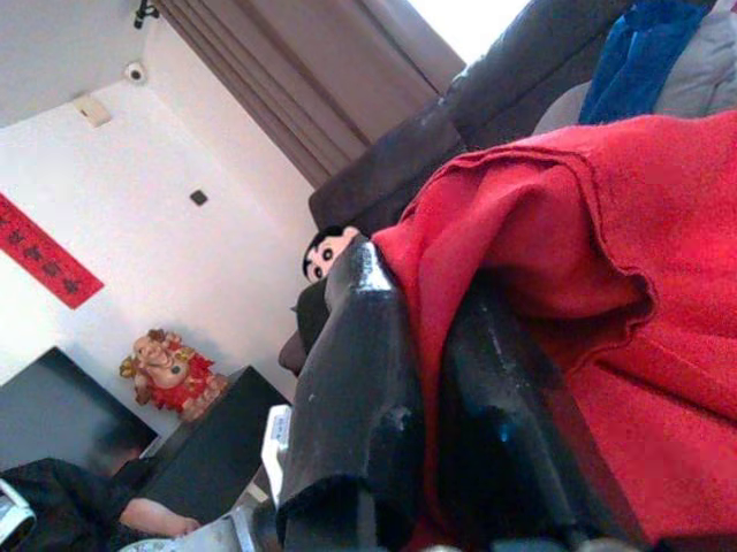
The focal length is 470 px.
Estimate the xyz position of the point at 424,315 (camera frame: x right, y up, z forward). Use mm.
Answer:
(8, -7, 67)

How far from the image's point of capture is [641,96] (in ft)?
2.792

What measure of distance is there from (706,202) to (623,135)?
0.028m

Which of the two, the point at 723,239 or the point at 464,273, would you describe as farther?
the point at 723,239

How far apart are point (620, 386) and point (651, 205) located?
33 millimetres

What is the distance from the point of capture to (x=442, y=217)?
0.077 m

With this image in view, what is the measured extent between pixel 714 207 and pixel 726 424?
0.039 m

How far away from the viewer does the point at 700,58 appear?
806mm

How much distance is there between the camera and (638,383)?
84 millimetres

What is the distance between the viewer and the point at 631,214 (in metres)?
0.073

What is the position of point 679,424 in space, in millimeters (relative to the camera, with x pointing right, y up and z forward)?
(53, -27, 79)

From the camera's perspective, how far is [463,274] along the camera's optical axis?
0.216ft

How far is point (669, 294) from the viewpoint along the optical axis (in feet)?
0.282

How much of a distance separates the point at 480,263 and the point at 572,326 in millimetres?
23

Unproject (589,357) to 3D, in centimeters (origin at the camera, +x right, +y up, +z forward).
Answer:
(4.0, -1.6, 8.4)

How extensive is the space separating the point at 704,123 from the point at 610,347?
4.2cm

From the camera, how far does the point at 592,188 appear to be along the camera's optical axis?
0.223 feet

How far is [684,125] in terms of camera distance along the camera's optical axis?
78mm

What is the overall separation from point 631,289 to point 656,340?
17 mm
